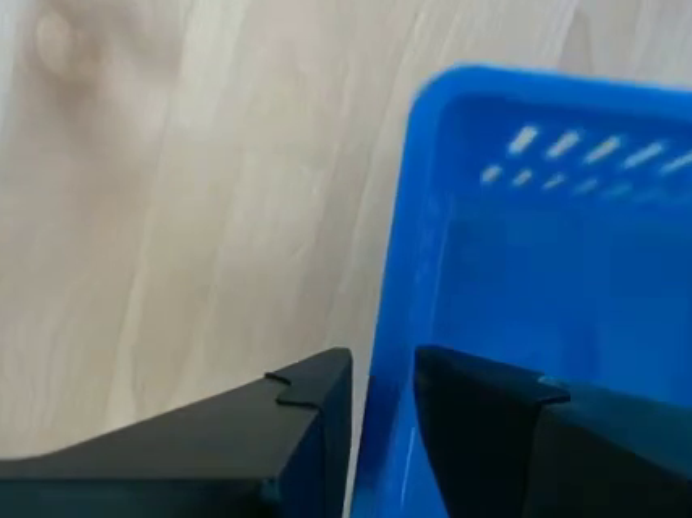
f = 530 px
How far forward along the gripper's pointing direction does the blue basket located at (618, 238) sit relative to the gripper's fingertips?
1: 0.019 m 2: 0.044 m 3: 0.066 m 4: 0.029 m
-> 2
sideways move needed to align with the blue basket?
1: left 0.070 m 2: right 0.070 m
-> 2
